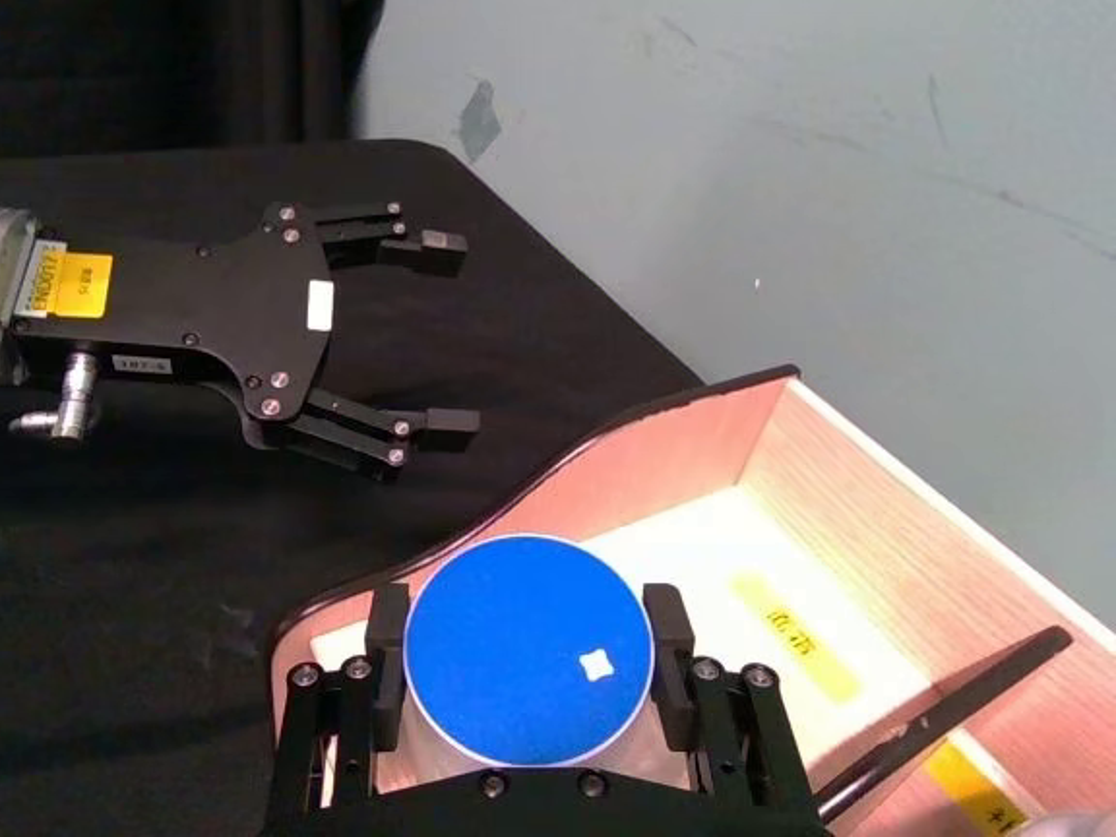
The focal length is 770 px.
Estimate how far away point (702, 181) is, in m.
0.468
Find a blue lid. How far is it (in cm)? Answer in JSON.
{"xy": [527, 638], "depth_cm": 14.1}
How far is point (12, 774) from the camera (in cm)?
25.3
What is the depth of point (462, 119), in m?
0.709
